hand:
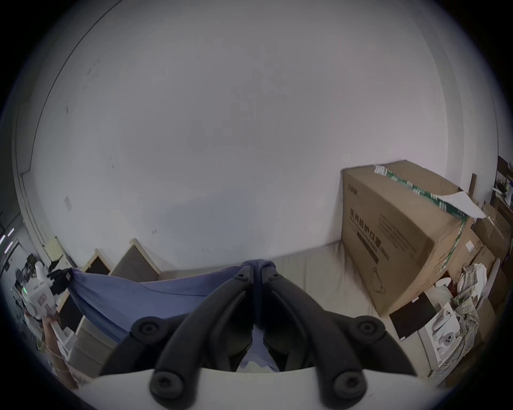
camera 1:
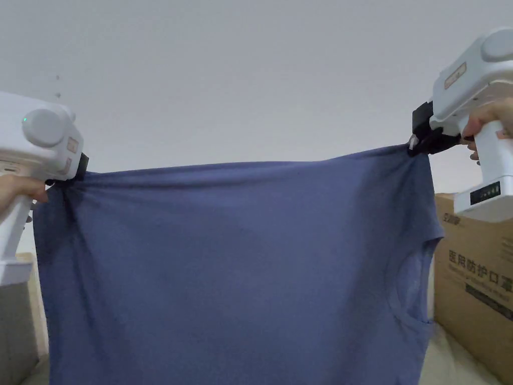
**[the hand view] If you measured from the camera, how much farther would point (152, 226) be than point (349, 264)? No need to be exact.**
15 centimetres

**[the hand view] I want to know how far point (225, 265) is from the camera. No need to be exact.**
103 centimetres

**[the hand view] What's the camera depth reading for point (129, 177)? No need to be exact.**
73 centimetres

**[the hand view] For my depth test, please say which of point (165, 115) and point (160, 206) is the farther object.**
point (160, 206)

